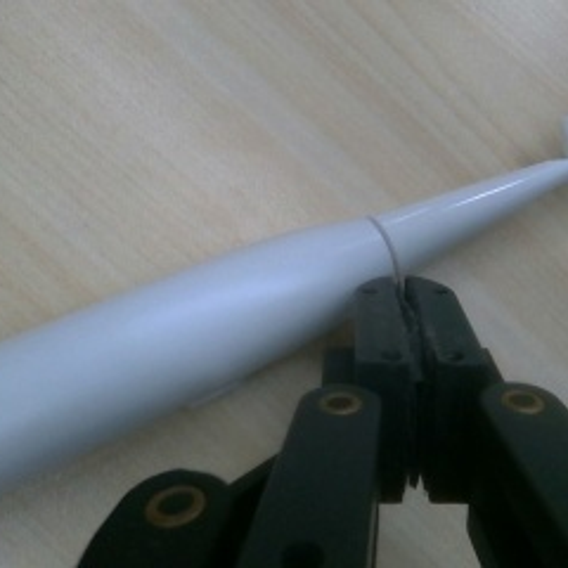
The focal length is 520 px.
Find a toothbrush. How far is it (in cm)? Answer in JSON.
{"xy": [209, 320], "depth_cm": 10.8}
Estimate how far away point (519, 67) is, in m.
0.157
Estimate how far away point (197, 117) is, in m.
0.130
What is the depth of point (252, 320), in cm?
10.7
